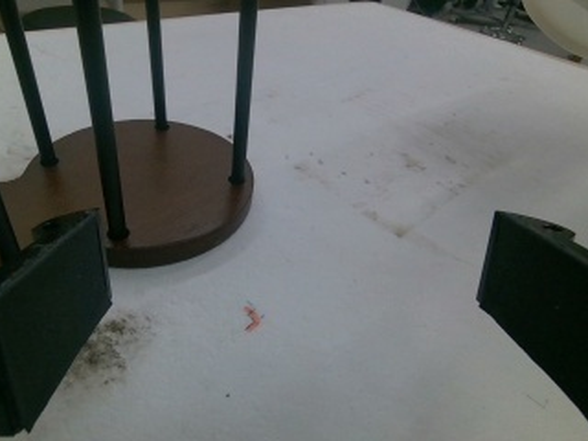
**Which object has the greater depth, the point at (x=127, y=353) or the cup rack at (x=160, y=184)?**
The cup rack at (x=160, y=184) is more distant.

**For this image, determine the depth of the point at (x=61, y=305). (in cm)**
The point at (x=61, y=305) sits about 6.9 centimeters away.

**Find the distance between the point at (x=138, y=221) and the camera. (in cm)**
Depth: 16.1 centimeters.

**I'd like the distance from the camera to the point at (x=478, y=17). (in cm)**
364.2 centimeters.

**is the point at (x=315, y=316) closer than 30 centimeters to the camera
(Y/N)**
Y

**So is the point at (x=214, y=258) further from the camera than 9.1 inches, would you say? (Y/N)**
N

